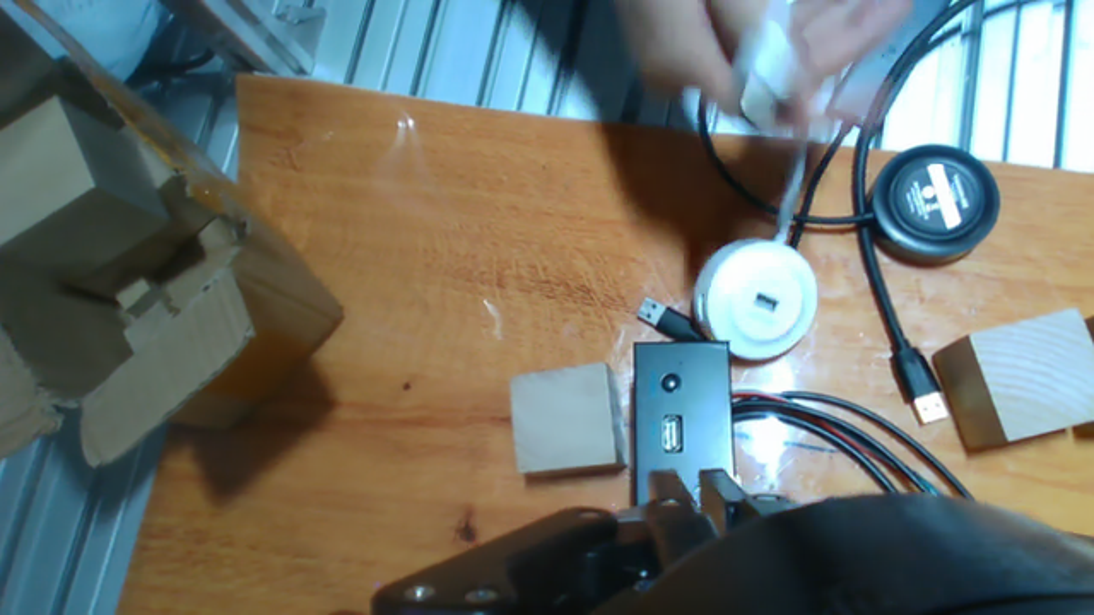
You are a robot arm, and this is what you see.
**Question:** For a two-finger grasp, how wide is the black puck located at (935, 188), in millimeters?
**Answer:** 60 mm

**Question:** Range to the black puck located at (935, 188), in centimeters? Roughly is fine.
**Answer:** 39 cm

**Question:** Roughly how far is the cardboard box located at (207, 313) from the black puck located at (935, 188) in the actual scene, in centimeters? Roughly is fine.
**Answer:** 35 cm

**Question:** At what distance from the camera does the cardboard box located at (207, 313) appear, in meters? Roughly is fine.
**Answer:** 0.33 m

